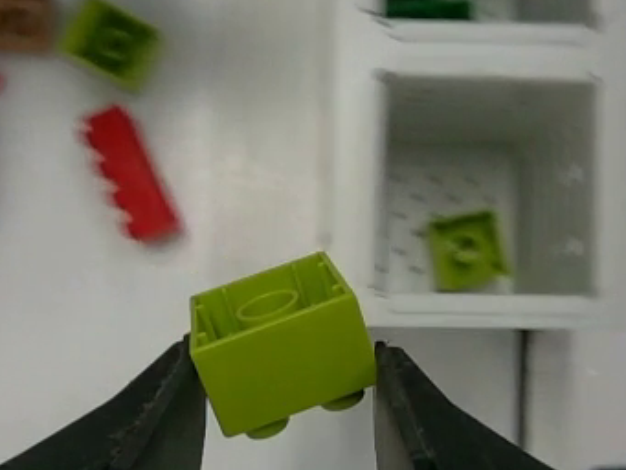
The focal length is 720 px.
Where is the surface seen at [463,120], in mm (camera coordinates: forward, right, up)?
(308, 64, 48)

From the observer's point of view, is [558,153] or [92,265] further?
[92,265]

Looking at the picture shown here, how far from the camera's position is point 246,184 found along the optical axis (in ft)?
1.216

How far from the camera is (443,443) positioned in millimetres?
90

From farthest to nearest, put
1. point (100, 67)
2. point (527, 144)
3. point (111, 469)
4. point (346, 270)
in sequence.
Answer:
point (100, 67), point (527, 144), point (346, 270), point (111, 469)

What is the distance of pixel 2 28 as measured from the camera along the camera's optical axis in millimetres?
367

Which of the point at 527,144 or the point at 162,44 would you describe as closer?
the point at 527,144

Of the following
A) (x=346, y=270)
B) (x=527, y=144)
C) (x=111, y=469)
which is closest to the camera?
(x=111, y=469)

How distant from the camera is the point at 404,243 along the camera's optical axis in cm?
34.6

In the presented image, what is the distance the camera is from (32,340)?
0.362m

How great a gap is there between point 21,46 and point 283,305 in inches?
10.99

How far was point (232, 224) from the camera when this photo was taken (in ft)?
1.210

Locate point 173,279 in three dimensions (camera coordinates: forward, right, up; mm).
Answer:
(366, -71, -23)

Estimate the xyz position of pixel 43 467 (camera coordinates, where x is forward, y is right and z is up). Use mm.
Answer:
(85, -32, -28)

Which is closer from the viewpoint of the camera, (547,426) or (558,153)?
(558,153)

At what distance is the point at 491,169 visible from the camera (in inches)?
13.78

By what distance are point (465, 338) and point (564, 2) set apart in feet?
0.551

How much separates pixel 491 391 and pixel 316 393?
0.254m

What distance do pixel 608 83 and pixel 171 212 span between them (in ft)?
0.641

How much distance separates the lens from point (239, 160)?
37.1 centimetres

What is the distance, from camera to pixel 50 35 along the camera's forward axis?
37.1 centimetres

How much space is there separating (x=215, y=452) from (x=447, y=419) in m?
0.280
